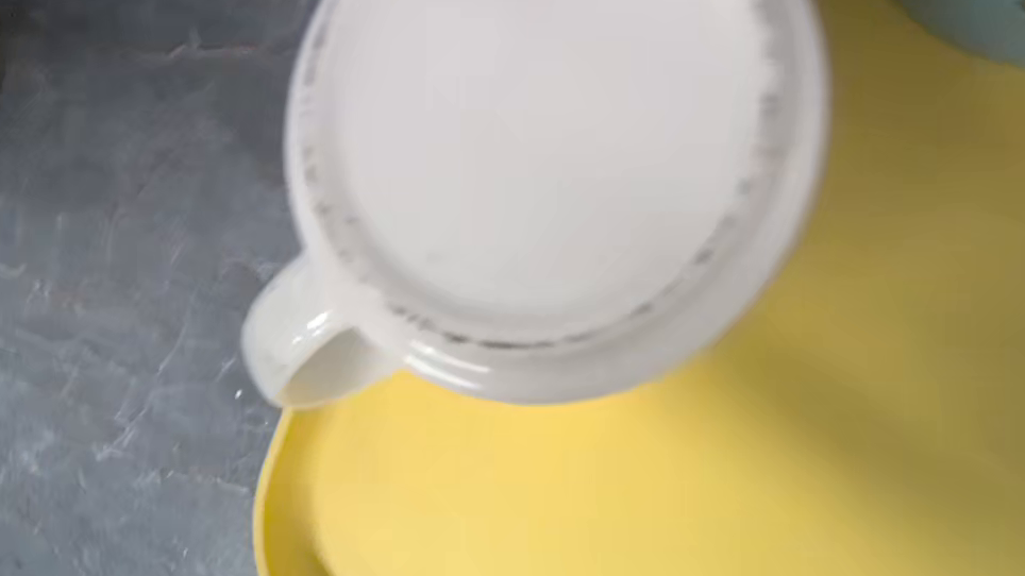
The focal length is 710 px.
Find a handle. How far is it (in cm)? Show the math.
Position in the image: (314, 362)
Edge pixels: (258, 296), (345, 395)
Span in pixels = √((345 - 258)² + (395 - 296)²) = 132 px
Actual span ≈ 2.6 cm
Depth = focal length · actual span / span in pixels = 710 · 2.6 / 132 = 14.0 cm
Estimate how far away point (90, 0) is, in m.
0.247
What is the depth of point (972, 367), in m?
0.149
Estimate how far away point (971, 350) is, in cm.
14.9
